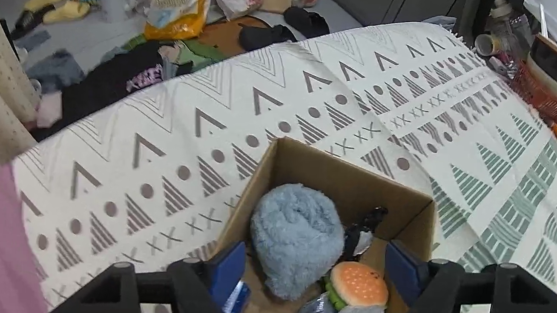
The physical width of the fluffy blue-grey plush comes out to 7.3 centimeters.
The estimated distance from the cardboard box at [356, 190] to the patterned cloth at [143, 183] is 22.0 centimeters.
Measured from the camera, the farther of the fluffy blue-grey plush and the patterned cloth at [143, 183] is the patterned cloth.
